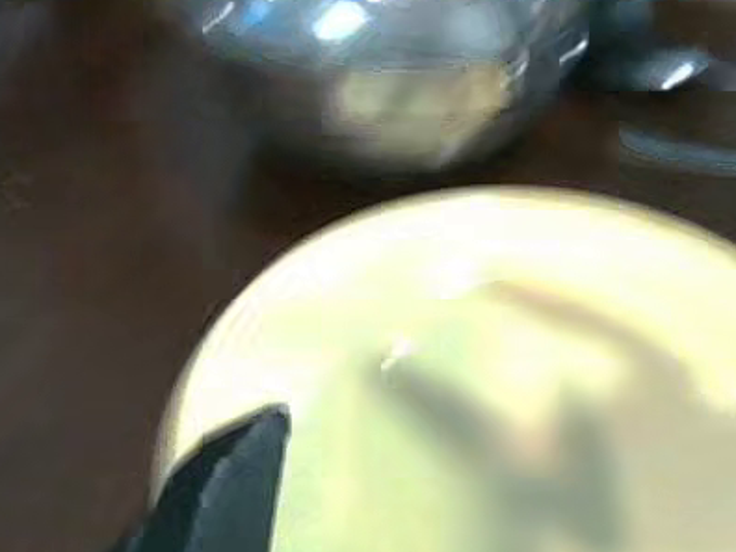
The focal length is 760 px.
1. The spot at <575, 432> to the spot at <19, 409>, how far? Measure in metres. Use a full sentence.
The distance from the spot at <575, 432> to the spot at <19, 409> is 0.168 m.
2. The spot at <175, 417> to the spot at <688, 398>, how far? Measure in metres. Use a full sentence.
The distance from the spot at <175, 417> to the spot at <688, 398> is 0.152 m.
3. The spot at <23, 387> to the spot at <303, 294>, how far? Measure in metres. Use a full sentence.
The distance from the spot at <23, 387> to the spot at <303, 294> is 0.091 m.
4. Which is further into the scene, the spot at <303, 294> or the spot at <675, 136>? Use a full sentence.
From the camera's viewpoint, the farther of the spot at <303, 294> and the spot at <675, 136> is the spot at <675, 136>.
